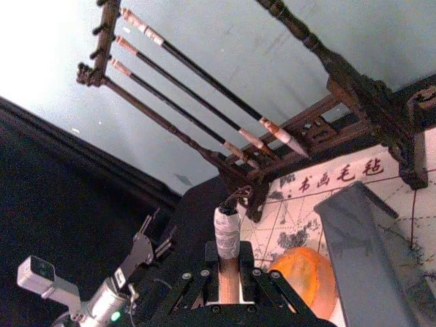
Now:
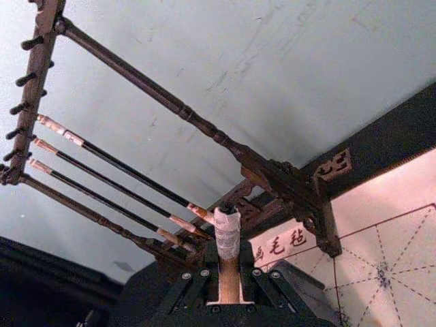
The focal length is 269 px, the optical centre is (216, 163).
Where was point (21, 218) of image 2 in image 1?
[99, 125]
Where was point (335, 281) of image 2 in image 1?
[412, 213]
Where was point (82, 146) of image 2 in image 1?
[162, 45]
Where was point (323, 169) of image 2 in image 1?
[421, 96]
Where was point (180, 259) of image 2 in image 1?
[241, 175]
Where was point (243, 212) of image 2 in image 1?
[317, 133]
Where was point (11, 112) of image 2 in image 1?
[98, 3]
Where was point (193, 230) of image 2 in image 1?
[260, 146]
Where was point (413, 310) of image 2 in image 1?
out of view
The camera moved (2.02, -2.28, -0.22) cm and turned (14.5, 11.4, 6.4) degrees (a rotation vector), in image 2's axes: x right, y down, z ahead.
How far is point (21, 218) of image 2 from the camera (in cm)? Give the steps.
In image 1: (99, 125)
Lens distortion: small
Corrected for the turn = (99, 125) rotated by (-14.5, -11.4, -6.4) degrees = (28, 211)
Disparity in x = 28 − 21 = 7 px, too small to triangulate
Estimated depth ≈ 73.0 cm
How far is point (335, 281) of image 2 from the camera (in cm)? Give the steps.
In image 1: (412, 213)
Lens distortion: small
Corrected for the turn = (412, 213) rotated by (-14.5, -11.4, -6.4) degrees = (357, 259)
Disparity in x = 357 − 335 = 22 px
Pixels from centre = 357 − 216 = 141 px
Depth = (focal length × move right − pixels from centre × move ahead) ÷ disparity = (269 × 2.02 − 141 × (-0.22)) ÷ 22 = (543.38 − (-31.02)) ÷ 22 = 574.4 ÷ 22 = 26.1 cm
